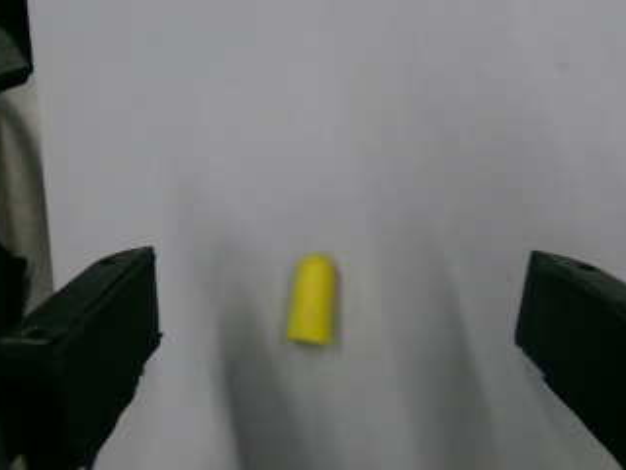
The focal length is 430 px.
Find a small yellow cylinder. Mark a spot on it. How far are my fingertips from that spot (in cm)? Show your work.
Where the fingertips would meet: pixel (328, 267), depth: about 11.2 cm
Small yellow cylinder: pixel (313, 282), depth: about 11.6 cm
Ahead = object depth - fingertip depth = 11.6 - 11.2 = 0.4 cm
Right of the fingertips: about -0.4 cm
Down from the fingertips: about 0.4 cm
Straight-line distance = sqrt(ahead^2 + right^2 + down^2) = sqrt(0.4^2 + (-0.4)^2 + 0.4^2) = 0.7 cm
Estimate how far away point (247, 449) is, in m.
0.116
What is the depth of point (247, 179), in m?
0.135
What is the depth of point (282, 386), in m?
0.119
